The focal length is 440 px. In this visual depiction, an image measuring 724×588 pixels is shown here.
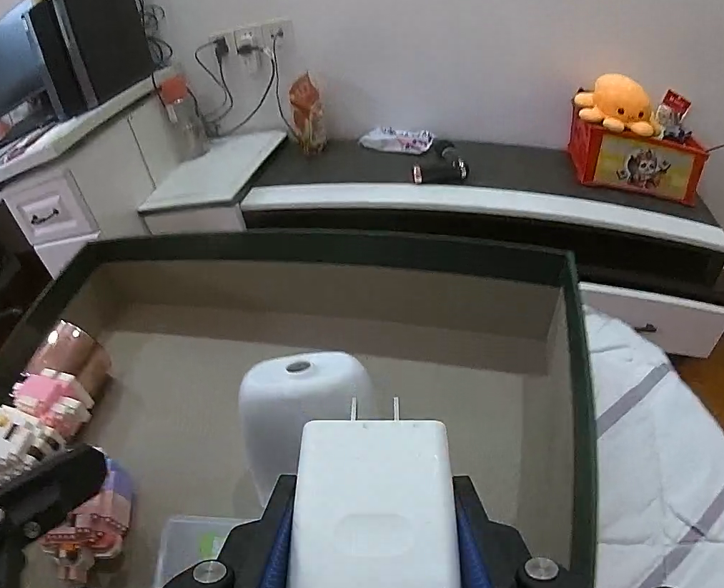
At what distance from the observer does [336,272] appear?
0.714 ft

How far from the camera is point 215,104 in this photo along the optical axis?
4.022ft

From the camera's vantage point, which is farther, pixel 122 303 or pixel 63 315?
pixel 122 303

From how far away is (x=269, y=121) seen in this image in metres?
1.248

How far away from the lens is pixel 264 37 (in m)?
1.068

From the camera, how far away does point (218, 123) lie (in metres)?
1.270

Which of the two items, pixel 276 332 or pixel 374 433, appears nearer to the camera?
pixel 374 433

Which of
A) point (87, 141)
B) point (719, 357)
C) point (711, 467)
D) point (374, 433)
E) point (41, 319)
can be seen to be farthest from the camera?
point (719, 357)

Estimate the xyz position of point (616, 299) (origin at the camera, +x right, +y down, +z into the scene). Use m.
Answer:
(0.583, -0.012, 0.899)

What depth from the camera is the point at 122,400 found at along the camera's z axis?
21.6 centimetres

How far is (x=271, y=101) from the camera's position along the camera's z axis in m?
1.201

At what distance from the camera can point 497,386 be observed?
0.197 metres

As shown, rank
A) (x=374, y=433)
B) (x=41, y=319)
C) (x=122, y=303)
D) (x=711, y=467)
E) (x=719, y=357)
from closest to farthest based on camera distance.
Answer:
(x=374, y=433)
(x=711, y=467)
(x=41, y=319)
(x=122, y=303)
(x=719, y=357)

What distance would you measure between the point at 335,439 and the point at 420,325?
0.400 ft

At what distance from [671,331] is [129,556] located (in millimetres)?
1171

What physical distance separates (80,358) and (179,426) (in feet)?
0.225

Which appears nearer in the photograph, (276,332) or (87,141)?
(276,332)

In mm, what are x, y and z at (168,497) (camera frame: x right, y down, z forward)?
(-89, 88, 170)

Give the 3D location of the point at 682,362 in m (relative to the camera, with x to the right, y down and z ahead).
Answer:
(0.897, 0.147, 0.991)

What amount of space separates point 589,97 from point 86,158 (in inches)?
46.22

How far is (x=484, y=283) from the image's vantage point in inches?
7.85

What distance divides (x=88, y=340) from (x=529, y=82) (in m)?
1.166

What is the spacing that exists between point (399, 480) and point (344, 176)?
101.4cm
